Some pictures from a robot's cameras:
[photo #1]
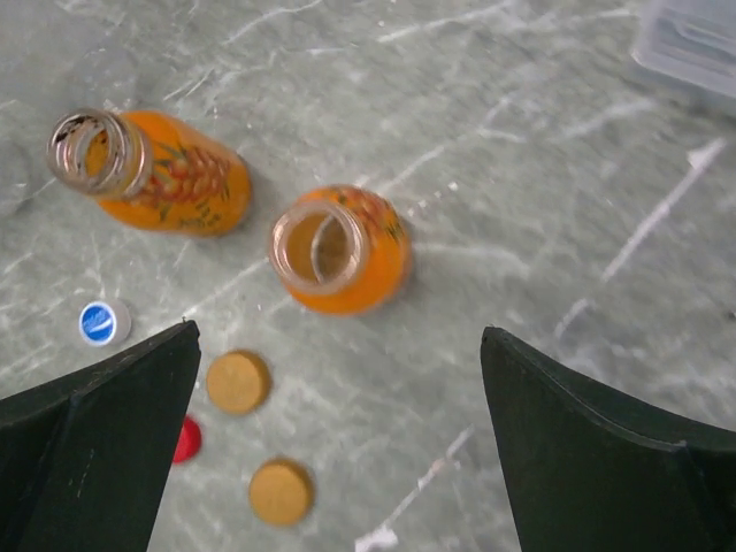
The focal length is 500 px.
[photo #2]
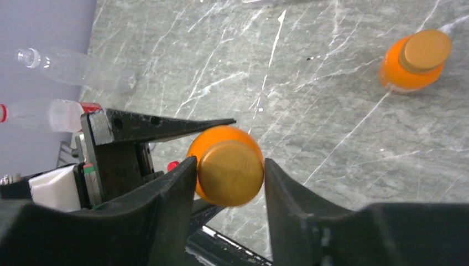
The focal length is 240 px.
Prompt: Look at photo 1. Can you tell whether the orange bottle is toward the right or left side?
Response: left

